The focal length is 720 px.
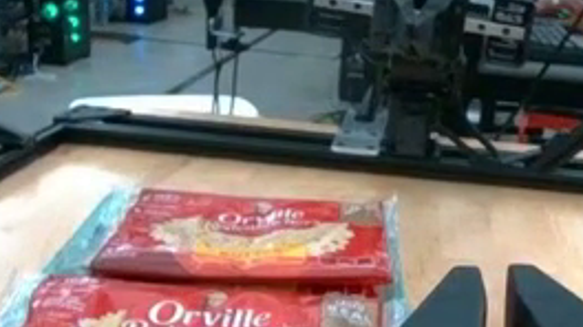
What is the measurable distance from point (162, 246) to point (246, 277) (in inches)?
2.23

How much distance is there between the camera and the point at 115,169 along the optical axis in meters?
0.73

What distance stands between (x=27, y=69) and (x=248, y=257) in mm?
4826

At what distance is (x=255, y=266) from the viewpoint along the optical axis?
388 millimetres

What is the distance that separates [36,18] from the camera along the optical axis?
505.0 centimetres

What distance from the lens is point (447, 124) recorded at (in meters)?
0.79

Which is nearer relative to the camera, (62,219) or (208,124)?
(62,219)

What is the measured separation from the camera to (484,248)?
1.901ft

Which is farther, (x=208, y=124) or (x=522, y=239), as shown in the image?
(x=208, y=124)

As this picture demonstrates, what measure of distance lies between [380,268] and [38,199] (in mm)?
367

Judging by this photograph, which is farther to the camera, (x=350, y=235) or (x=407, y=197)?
(x=407, y=197)

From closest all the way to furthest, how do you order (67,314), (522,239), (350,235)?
(67,314) < (350,235) < (522,239)

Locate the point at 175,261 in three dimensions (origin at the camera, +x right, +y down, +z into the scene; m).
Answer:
(-0.058, 0.052, 0.392)

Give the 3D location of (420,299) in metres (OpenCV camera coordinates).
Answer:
(0.092, 0.096, 0.497)

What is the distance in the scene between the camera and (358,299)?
14.15 inches

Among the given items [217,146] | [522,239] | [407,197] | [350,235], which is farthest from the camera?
[217,146]

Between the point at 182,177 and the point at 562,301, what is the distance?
2.130 feet

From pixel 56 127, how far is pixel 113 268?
0.45m

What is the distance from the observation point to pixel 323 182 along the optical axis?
0.72m

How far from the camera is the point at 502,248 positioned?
0.58 meters

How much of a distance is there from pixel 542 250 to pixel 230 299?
331 millimetres

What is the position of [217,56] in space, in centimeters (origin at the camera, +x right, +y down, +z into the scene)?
(-11.9, -18.2, 127.3)

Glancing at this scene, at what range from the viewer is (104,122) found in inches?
32.41
